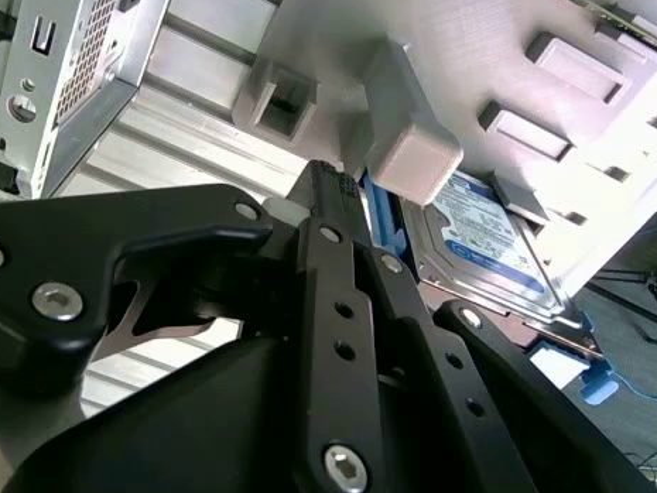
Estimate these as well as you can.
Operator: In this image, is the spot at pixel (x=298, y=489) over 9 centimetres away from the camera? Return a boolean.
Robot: false
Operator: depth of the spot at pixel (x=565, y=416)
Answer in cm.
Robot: 10.2 centimetres
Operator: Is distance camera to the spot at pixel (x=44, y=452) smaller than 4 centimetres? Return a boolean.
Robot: false
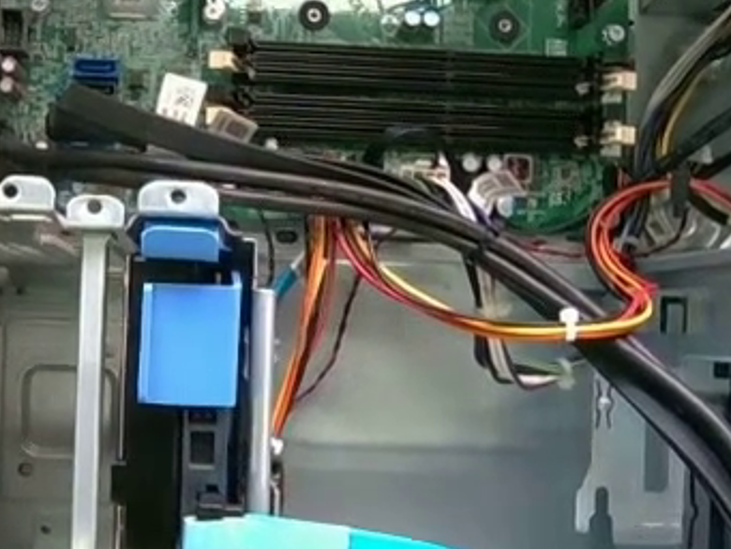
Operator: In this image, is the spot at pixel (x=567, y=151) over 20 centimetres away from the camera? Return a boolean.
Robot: true
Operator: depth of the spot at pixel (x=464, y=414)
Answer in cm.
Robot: 35.3 centimetres
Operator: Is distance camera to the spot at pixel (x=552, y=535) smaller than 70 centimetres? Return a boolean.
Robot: true
